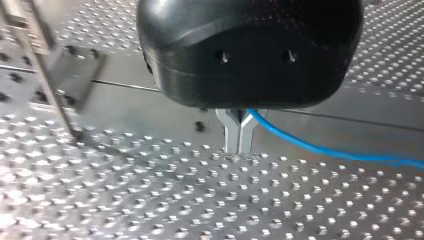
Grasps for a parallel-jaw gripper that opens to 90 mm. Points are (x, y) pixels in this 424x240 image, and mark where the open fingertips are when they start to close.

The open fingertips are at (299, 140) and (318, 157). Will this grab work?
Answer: No

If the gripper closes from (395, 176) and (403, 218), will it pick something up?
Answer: No

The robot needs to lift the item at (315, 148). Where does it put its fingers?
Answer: [[334, 172], [336, 140]]

